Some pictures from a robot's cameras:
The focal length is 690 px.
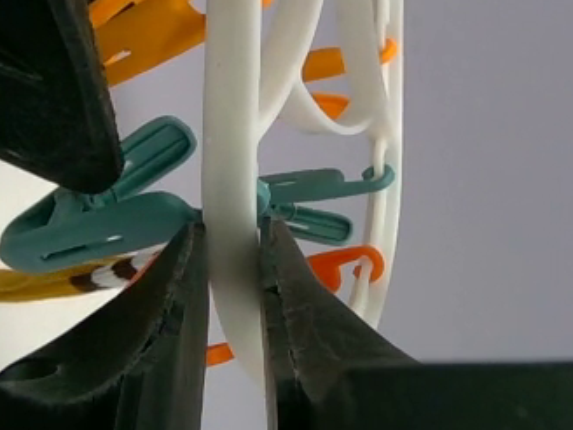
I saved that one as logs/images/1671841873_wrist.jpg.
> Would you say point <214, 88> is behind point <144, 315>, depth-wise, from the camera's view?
Yes.
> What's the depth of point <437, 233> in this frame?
535 millimetres.
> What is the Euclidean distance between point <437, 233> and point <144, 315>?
461 millimetres.
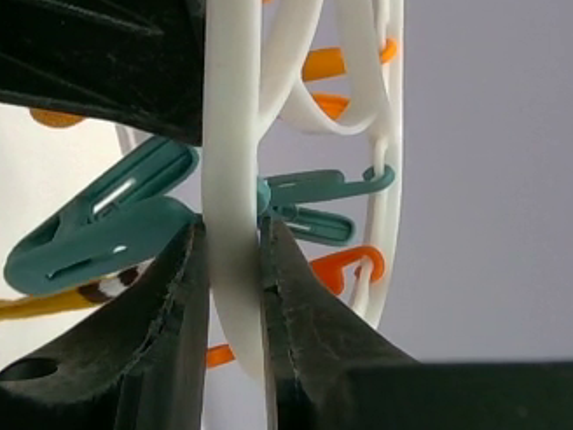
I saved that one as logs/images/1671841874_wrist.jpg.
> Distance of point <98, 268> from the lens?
168 millimetres.
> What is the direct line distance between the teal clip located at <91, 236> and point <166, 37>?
53 millimetres.
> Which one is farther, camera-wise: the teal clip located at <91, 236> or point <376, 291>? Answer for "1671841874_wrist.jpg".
Point <376, 291>.
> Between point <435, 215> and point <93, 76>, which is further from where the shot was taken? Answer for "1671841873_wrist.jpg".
Point <435, 215>.
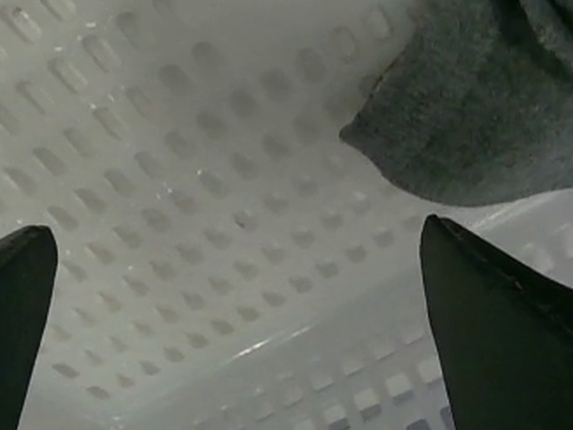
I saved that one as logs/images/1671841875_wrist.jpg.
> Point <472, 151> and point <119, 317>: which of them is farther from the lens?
Point <119, 317>.
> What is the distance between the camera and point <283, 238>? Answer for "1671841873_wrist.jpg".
130 millimetres.
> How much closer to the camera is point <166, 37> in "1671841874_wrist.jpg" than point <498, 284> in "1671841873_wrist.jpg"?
378 millimetres.
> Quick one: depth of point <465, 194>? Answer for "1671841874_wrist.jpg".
525 millimetres.
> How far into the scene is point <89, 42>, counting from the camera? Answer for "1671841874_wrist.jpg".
136 millimetres.
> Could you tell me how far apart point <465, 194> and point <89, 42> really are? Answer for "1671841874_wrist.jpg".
427 millimetres.
